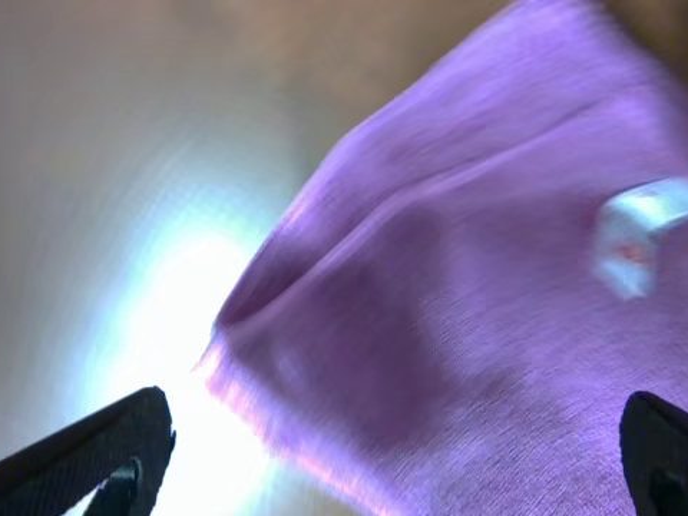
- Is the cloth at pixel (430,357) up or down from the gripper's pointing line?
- Go down.
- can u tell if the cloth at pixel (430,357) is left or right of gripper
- For the cloth at pixel (430,357), it's right.
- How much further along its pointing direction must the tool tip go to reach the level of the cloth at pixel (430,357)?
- 0.056 m in the pointing direction.
